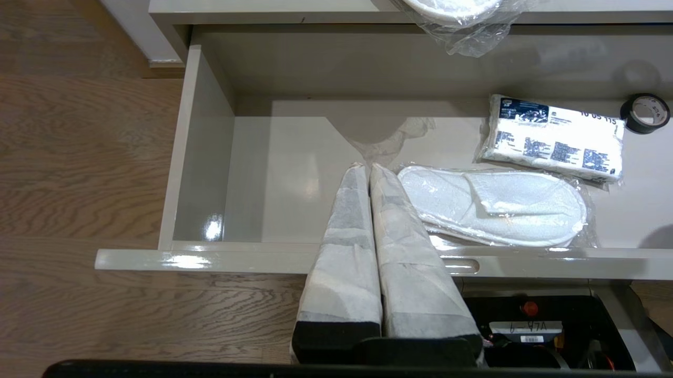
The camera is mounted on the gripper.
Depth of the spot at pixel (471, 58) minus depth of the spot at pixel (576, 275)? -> 138 mm.
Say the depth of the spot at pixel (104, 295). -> 893 mm.
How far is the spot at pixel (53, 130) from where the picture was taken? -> 1025 mm.
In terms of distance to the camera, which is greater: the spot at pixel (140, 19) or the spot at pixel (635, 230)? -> The spot at pixel (140, 19).
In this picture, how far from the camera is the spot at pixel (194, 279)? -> 878 mm.
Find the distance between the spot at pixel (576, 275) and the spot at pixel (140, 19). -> 1058 mm.
